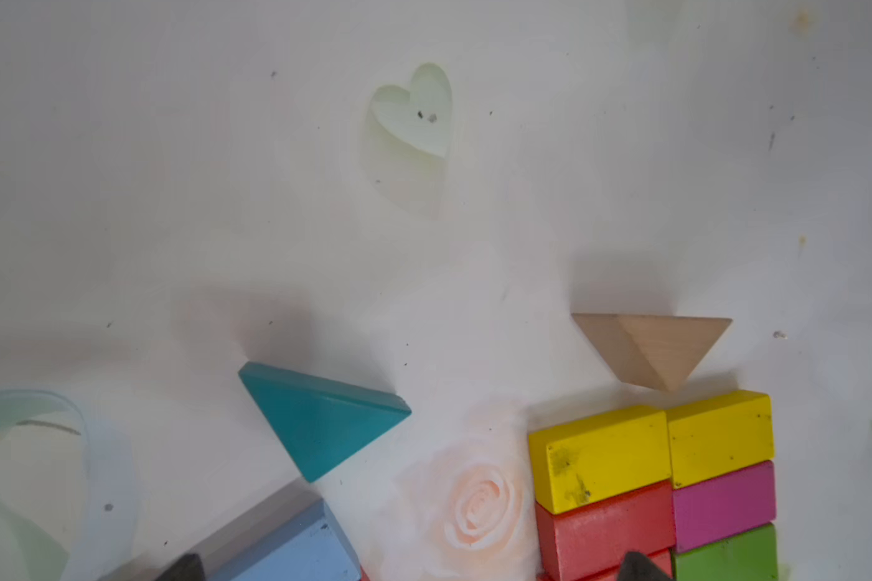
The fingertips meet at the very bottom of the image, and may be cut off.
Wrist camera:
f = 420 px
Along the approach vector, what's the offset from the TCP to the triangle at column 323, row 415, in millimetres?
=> 53 millimetres from the fingertips.
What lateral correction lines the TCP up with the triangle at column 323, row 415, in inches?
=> Maybe 1.2 inches left.
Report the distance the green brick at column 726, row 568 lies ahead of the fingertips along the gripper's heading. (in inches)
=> 2.9 inches ahead.
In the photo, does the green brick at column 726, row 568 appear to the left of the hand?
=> no
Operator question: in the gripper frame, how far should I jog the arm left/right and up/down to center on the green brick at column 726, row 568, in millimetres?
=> You'd move 151 millimetres right and 96 millimetres down.
